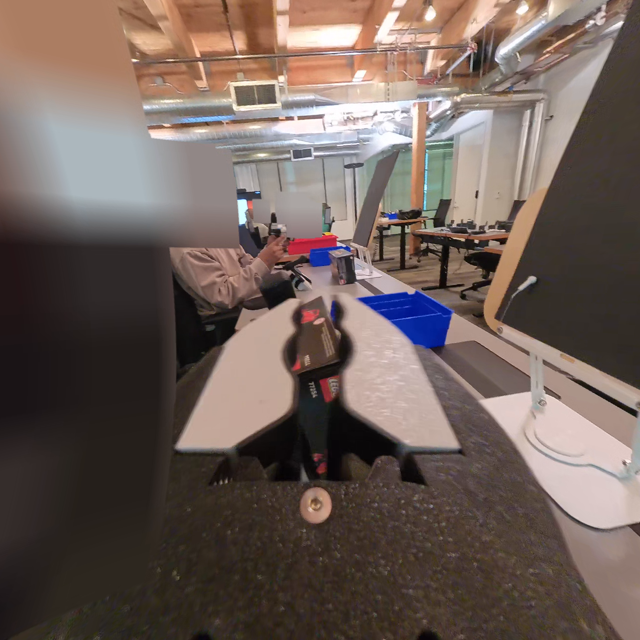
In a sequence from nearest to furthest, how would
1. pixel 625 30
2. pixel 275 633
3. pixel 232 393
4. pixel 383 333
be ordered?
pixel 275 633 → pixel 232 393 → pixel 383 333 → pixel 625 30

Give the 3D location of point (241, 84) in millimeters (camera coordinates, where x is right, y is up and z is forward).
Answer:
(-1119, 3337, 3810)

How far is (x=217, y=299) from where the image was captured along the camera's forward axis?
3.835 feet

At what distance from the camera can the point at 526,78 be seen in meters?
4.270

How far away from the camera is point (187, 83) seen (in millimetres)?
4206

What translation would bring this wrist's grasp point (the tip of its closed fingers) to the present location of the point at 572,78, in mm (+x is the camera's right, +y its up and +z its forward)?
(3798, 3617, 3888)

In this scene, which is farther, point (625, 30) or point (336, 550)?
point (625, 30)

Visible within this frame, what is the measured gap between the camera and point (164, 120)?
4.075m

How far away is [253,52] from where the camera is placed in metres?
4.131

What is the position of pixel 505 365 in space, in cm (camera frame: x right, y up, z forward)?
(42.4, -10.5, 61.5)

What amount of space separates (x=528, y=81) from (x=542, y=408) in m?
6.512

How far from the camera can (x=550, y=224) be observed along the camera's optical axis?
0.391 m

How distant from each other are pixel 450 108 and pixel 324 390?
585.4cm

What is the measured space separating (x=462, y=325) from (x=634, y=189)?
56.5 centimetres

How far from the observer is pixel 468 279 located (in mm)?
3716

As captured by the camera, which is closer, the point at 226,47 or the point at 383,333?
the point at 383,333

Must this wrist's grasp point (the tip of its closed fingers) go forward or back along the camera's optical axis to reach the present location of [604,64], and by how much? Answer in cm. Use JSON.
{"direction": "forward", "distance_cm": 20.4}

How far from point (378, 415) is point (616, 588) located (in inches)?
16.21

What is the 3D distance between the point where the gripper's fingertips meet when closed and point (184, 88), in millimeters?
5894

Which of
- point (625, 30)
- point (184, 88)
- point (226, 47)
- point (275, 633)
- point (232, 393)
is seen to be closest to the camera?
point (275, 633)

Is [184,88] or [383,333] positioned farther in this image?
[184,88]

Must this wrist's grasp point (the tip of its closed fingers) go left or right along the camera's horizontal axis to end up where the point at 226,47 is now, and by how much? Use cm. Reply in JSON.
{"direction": "left", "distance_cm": 136.1}

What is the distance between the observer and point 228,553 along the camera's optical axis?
0.144ft

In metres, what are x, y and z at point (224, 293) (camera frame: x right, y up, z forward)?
(-0.419, 0.118, 1.179)

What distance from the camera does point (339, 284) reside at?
1.367 metres

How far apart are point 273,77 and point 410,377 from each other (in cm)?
596.6

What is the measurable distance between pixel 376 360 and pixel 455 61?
5.641 metres
